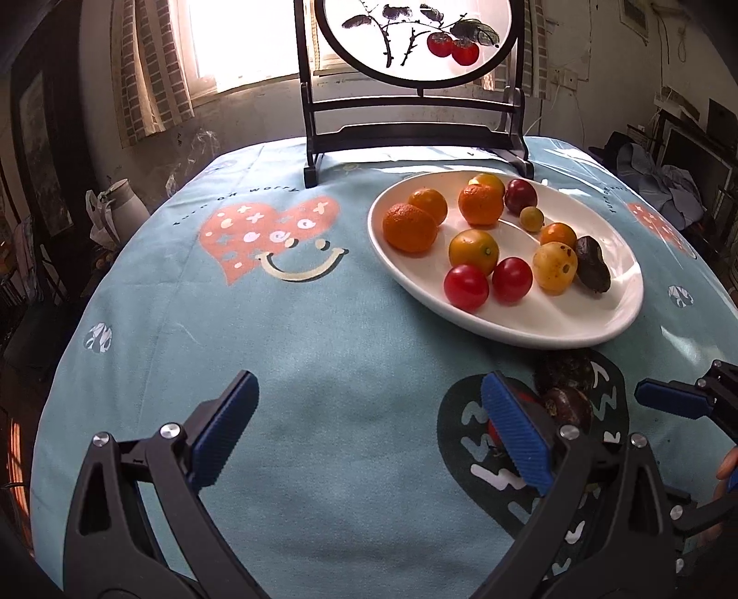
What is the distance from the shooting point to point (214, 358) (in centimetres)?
16.9

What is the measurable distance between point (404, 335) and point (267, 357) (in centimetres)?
9.0

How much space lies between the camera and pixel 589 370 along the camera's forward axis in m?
0.132

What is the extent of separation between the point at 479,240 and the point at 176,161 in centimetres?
121.4

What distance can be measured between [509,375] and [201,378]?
198 millimetres

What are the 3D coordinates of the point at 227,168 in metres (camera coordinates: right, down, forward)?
(-0.264, -0.230, 0.445)

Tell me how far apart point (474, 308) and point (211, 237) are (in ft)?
0.845

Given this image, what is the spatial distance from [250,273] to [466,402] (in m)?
0.193

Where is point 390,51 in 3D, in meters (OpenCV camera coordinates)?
(0.031, -0.355, 0.305)

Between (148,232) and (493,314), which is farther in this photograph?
(148,232)

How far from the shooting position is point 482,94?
826 millimetres

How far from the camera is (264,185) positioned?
0.361 m

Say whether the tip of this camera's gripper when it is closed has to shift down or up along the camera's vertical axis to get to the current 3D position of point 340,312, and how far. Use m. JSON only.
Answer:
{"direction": "up", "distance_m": 0.021}

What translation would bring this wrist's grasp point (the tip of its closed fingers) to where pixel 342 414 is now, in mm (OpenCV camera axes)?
(-15, 34, 17)

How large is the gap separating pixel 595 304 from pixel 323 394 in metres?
0.215

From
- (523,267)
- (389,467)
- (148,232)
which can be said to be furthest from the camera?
(148,232)

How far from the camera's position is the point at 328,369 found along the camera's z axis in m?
0.166

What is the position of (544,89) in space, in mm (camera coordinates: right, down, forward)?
(616, -714, 656)

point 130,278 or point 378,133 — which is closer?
point 130,278

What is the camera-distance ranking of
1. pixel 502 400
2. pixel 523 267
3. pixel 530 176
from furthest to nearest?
pixel 530 176
pixel 523 267
pixel 502 400

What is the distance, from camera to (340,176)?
0.369 meters

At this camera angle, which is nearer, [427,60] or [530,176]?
[427,60]

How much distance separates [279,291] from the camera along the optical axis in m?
0.212

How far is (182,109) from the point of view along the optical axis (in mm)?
681

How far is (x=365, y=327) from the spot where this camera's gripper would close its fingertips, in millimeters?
59

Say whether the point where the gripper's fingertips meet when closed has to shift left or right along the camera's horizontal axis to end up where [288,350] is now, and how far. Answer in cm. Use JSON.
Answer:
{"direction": "left", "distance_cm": 5.2}

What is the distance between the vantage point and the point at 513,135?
15.15 inches
